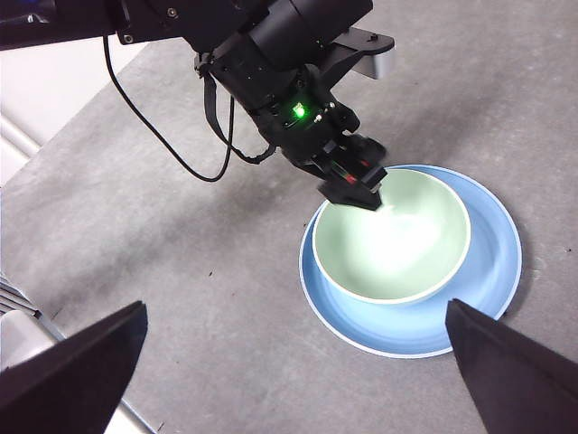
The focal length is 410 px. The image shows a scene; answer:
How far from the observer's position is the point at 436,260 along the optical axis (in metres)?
0.38

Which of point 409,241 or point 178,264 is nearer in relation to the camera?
point 409,241

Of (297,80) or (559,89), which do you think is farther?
(559,89)

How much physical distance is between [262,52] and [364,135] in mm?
270

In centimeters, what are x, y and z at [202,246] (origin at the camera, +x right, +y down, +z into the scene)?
(-11.5, 3.8, 49.9)

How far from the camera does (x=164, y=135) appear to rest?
2.137ft

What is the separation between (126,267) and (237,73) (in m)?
0.34

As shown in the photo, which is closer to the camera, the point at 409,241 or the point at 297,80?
the point at 297,80

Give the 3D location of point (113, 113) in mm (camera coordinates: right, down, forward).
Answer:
(-328, -183, 735)

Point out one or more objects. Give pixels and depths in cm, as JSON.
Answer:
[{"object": "whole plate", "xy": [493, 288], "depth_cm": 35.7}]

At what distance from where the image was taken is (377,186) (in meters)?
0.35

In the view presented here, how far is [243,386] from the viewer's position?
0.39 metres

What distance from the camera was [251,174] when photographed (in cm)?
54.0

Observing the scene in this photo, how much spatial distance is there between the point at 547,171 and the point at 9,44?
455mm

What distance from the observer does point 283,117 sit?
0.975 feet

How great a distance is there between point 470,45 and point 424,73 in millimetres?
72

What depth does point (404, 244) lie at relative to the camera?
41.4 centimetres

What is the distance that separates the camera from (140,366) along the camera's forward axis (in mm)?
437
